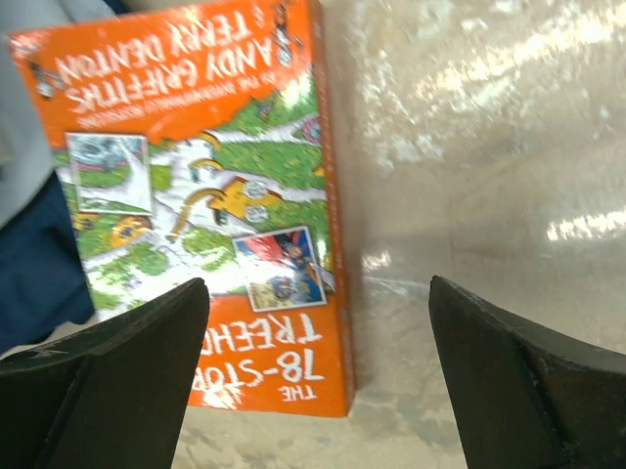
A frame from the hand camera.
Measure the sideways offset of the book seen at (186,116) from the jaws. Measure in millimetres. Tell me briefly.
58 millimeters left, roughly.
How far forward of the tool tip is the book seen at (186,116), along the tool axis? Measure in millimetres. Tell me briefly.
Close to 74 millimeters.
